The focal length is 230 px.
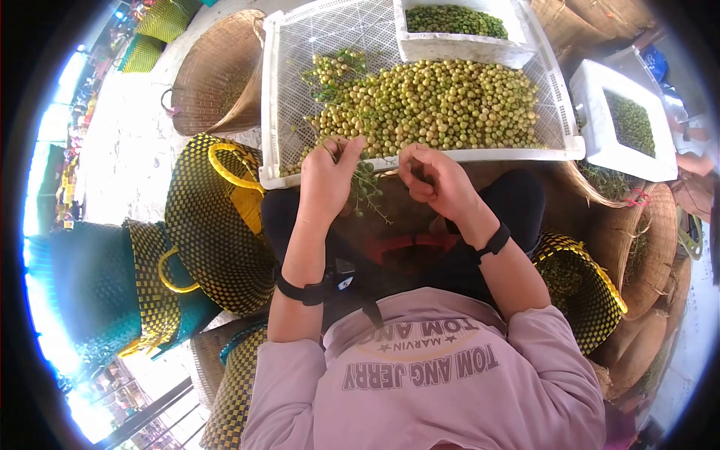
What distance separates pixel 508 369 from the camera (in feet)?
0.584

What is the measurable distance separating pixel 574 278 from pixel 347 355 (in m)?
1.142

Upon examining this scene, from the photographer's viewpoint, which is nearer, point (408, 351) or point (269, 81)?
point (408, 351)

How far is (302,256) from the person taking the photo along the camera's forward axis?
27.4 cm

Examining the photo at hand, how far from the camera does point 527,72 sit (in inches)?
16.02

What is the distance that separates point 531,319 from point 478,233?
0.153 m

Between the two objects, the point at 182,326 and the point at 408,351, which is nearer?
the point at 408,351

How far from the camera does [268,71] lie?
48.3cm

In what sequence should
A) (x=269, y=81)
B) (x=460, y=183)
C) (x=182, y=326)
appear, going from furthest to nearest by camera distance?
1. (x=182, y=326)
2. (x=269, y=81)
3. (x=460, y=183)

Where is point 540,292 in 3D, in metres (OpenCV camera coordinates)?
(0.252, 0.090, 0.285)

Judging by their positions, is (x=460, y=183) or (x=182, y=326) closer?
(x=460, y=183)

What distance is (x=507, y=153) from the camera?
1.422 ft

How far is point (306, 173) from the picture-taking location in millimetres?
263

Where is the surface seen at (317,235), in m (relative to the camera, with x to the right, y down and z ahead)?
(-0.073, 0.001, 0.269)

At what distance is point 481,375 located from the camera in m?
0.182

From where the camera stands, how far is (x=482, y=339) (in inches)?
8.59

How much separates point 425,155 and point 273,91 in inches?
20.05

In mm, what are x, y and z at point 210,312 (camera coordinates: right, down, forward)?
(-787, 367, 823)

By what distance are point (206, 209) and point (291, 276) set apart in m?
1.003

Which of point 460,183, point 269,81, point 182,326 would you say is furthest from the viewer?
point 182,326

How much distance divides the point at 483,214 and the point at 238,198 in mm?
1194

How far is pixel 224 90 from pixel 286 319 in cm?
127.6

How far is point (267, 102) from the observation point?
1.603 ft
